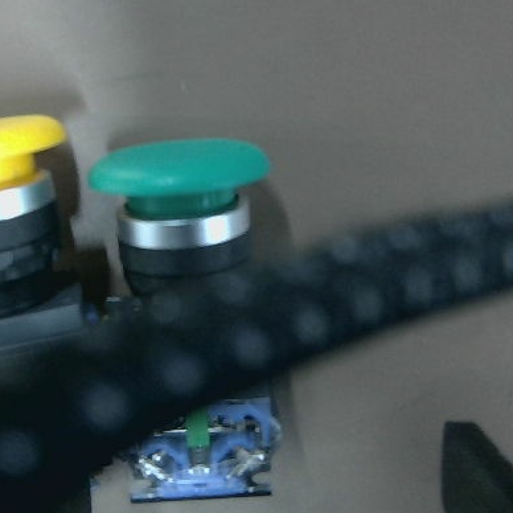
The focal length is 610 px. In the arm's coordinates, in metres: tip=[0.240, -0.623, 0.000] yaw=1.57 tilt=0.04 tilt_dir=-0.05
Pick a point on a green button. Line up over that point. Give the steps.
Green button: pixel (175, 179)
Where the gripper would land: (257, 441)
Gap right in the picture ≈ -0.017 m
Gap up in the picture ≈ 0.071 m
Picture right, in the arm's axes = (cos(yaw), sin(yaw)) = (cos(1.57), sin(1.57)) = (0.001, 1.000)
Picture up, in the arm's axes = (-sin(yaw), cos(yaw)) = (-1.000, 0.001)
Move = gap right × picture right + gap up × picture up = -0.017 × (0.001, 1.000) + 0.071 × (-1.000, 0.001) = (-0.071, -0.017) m
Goal = tip + move = (0.240, -0.623) + (-0.071, -0.017) = (0.169, -0.640) m
Length of the move = √((-0.071)² + (-0.017)²) = 0.073 m
Lined up already (within 0.02 m)? 0.073 ≥ 0.02, so no
